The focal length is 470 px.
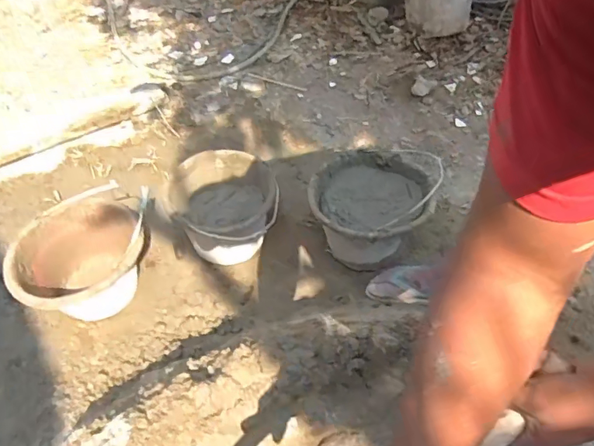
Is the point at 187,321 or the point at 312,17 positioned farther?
the point at 312,17

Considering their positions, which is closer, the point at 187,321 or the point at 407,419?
the point at 407,419

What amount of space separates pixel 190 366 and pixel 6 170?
3.709 feet

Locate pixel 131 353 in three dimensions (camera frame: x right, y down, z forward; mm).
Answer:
(-392, 306, 1154)

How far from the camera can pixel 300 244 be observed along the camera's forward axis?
4.325 feet

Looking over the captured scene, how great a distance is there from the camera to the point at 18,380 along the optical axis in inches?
45.72

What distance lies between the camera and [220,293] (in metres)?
1.238

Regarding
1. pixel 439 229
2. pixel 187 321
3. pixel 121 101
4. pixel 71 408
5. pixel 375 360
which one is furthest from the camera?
pixel 121 101

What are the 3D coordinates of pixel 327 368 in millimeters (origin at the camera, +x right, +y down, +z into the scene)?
(55, 253, 836)

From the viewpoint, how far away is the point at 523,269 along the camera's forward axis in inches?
12.42

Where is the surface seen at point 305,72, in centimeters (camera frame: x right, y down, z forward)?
(3.8, -62.0, 188.5)

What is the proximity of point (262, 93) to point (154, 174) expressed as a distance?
1.864 ft

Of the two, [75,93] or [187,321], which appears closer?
[187,321]

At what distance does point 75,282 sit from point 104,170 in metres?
0.435

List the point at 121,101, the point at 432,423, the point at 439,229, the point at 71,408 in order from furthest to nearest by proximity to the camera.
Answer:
the point at 121,101, the point at 439,229, the point at 71,408, the point at 432,423

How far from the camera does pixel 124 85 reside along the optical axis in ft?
6.334

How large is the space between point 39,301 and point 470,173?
1.226 metres

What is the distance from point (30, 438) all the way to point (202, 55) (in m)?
1.560

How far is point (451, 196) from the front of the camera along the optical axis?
1.408 meters

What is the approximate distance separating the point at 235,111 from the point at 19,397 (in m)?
1.109

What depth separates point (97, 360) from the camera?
1160 millimetres

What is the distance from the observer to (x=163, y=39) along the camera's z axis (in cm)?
215.6

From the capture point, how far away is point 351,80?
5.942 feet
